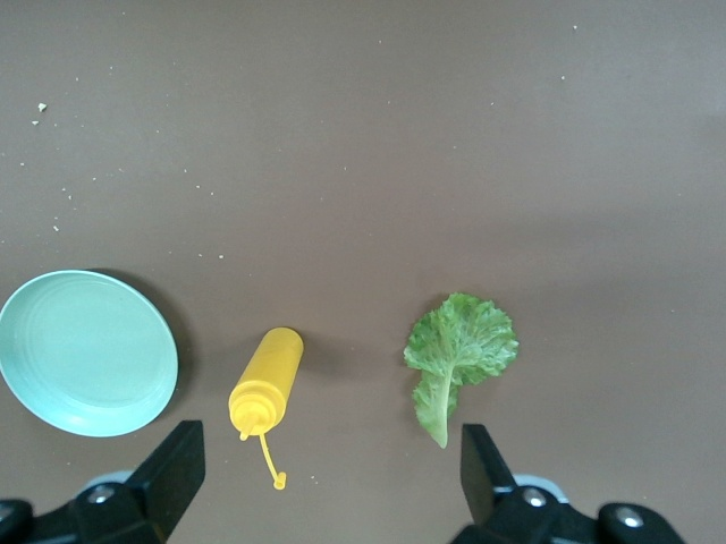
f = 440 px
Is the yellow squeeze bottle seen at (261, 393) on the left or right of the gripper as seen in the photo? left
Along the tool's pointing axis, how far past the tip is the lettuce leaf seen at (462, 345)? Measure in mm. about 311 mm
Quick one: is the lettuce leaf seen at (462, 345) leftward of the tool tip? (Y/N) N
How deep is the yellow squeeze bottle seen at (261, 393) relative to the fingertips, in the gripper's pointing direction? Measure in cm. about 18.6 cm
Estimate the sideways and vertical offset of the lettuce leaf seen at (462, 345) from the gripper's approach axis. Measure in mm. right by 119 mm and down by 54 mm
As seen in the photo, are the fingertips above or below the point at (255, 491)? above
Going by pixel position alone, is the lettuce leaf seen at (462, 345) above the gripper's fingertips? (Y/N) Y
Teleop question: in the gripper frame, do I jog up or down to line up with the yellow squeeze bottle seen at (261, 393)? down
